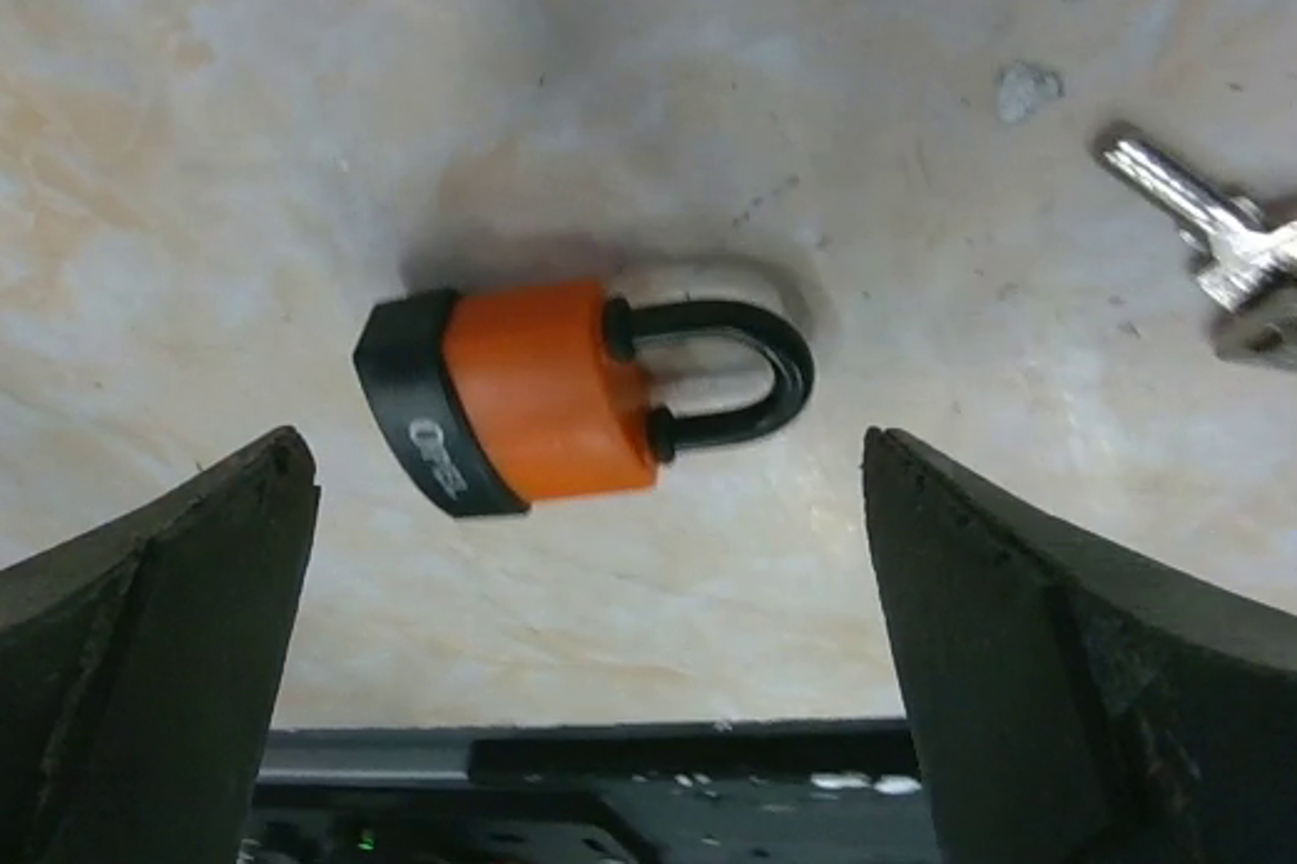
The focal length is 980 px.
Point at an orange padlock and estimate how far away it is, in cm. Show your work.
Pixel: (509, 399)
Edges: (371, 410), (812, 373)
Span in pixels = sqrt((812 - 371)^2 + (410 - 373)^2) = 443 px
Physical span ≈ 7.3 cm
Depth = focal length * physical span / span in pixels = 980 * 7.3 / 443 = 16.1 cm
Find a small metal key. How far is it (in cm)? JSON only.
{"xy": [1288, 282], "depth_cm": 13.1}
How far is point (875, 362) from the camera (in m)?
0.163
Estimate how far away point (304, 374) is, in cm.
20.1
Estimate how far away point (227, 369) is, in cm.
20.5
